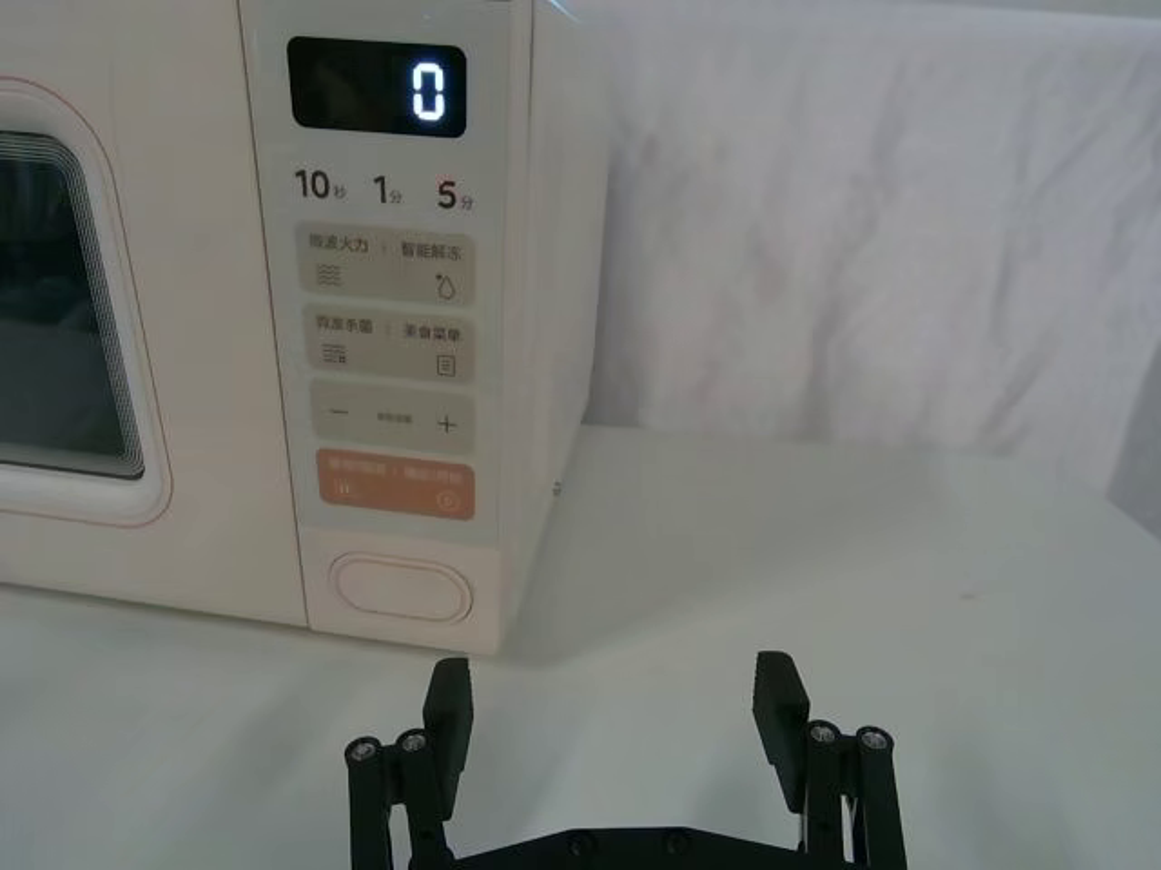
Query: How long is the button at pixel x=376, y=584 physically?
Result: 0.055 metres
Query: From where this photo was taken, how far away is the button at pixel x=376, y=584?
Result: 0.278 metres
